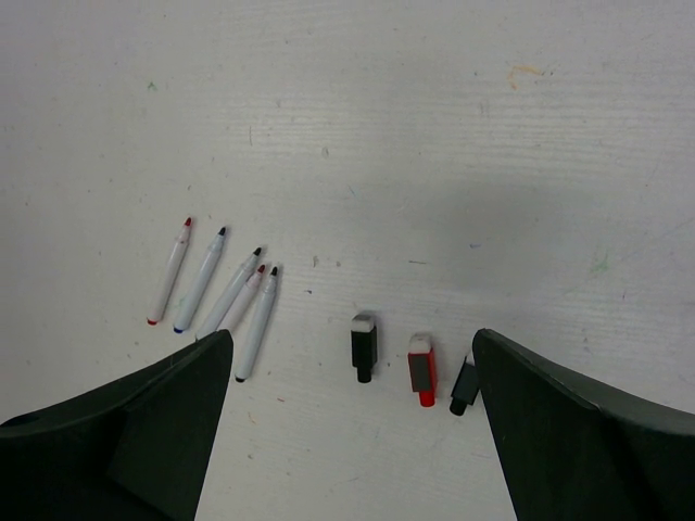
The forward distance from the fingertips along the tool axis to the thin white pen near x=179, y=249 is 4.5 in.
Measured sideways from the fingers, the position of the thin white pen near x=179, y=249 is 4.7 in to the left.
